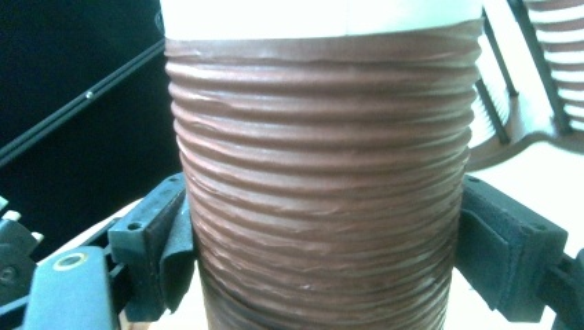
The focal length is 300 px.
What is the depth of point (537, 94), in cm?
25.5
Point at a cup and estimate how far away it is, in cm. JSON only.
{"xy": [324, 186], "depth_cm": 5.3}
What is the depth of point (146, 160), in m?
1.40
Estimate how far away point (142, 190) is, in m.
1.42
